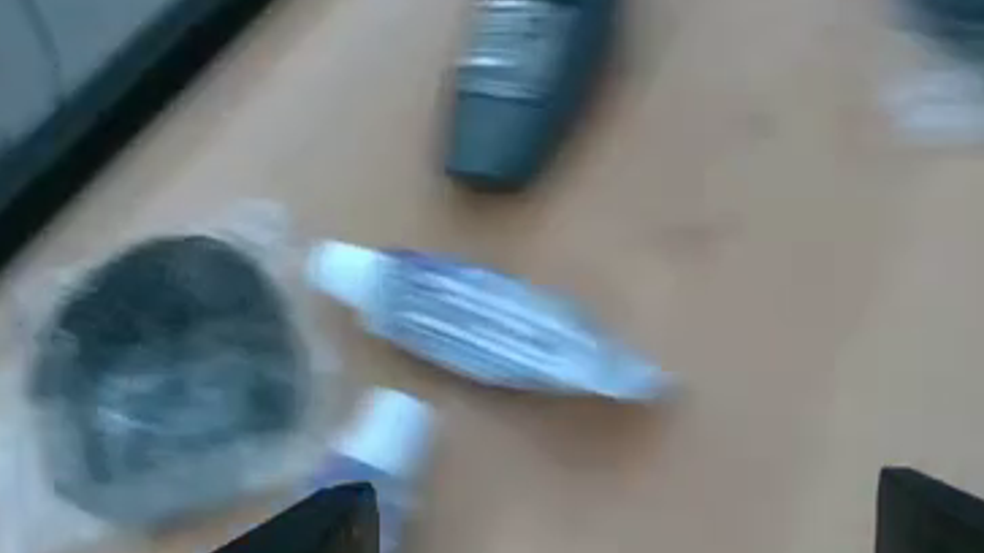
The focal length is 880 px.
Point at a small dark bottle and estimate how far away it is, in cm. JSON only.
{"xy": [535, 58], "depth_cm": 26.0}
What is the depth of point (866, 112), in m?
0.265
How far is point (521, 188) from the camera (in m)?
0.267
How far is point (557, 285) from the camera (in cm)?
24.7
